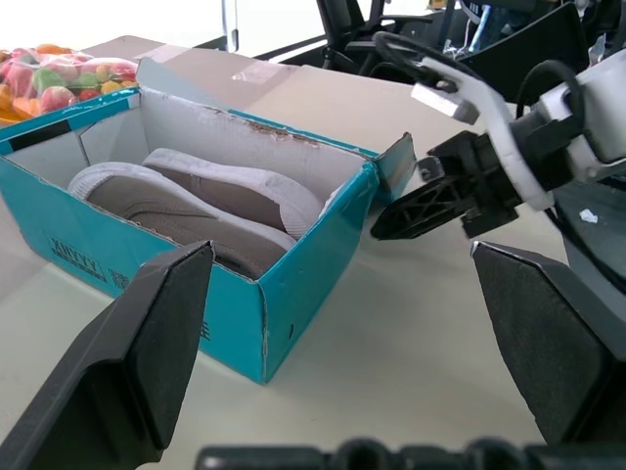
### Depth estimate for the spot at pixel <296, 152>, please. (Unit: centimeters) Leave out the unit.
28.9

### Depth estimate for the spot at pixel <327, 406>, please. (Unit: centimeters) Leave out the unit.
22.0

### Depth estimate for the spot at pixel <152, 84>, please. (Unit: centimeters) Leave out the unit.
34.1

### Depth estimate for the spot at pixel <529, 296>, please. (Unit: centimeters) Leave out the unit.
7.6

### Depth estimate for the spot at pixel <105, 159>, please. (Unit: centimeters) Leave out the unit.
32.7

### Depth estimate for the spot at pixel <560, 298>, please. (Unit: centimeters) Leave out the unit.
6.9

